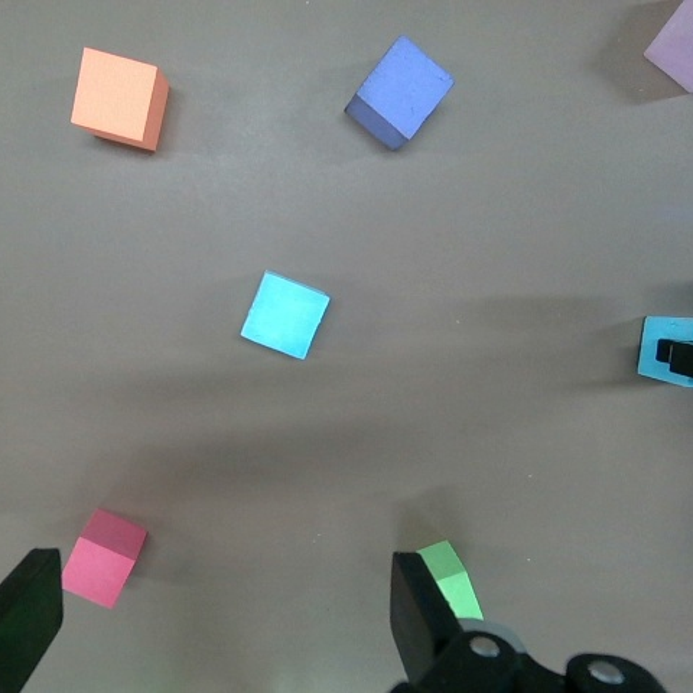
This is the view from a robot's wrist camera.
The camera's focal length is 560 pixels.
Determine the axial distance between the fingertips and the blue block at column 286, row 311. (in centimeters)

approx. 33 cm

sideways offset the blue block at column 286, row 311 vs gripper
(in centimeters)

right: 3 cm

